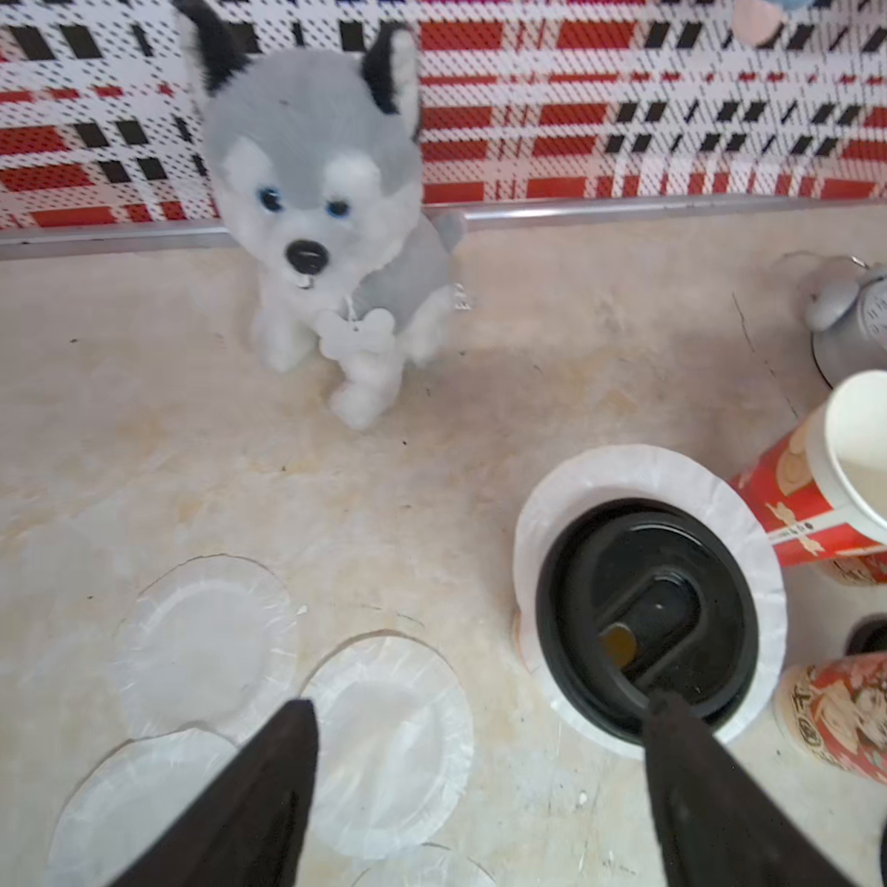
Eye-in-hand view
Going 190mm along the direction the fingers point: short of the black lid located at 644,609 still? Reply YES or NO.
NO.
Is the husky plush located at 313,216 higher or lower than the gripper's aim point in the wrist camera, and by what distance? (Unit: mm)
Up: 67mm.
What's the approach distance from the fingertips to the husky plush located at 313,216? (Unit: mm)
221mm.
Would a move to the left bring the gripper in line with the black lid located at 644,609? Reply YES or NO.
NO.
The husky plush located at 313,216 right of the gripper? Reply YES or NO.
NO.
